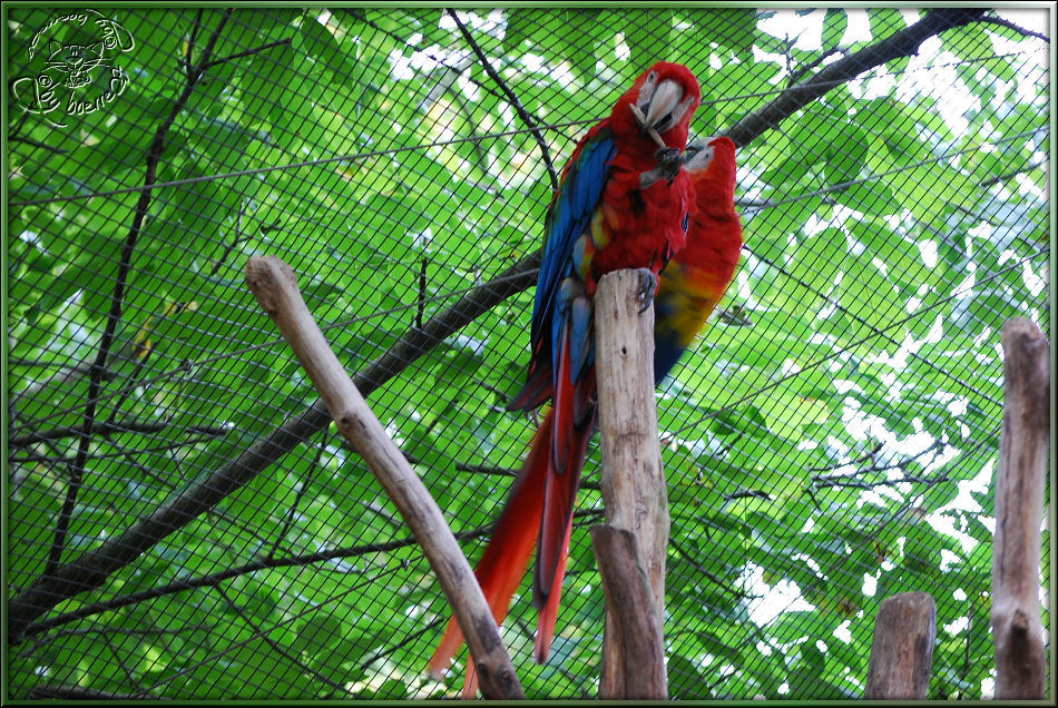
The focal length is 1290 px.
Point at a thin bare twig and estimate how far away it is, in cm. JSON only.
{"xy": [510, 98], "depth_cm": 197.9}
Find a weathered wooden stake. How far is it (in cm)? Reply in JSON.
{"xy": [387, 470], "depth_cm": 144.1}
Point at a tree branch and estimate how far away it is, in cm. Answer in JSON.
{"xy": [263, 567], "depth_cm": 197.7}
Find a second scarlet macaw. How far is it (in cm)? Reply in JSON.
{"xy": [580, 249], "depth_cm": 186.1}
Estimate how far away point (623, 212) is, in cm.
185.1
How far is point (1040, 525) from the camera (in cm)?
136.0
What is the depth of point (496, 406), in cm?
218.7
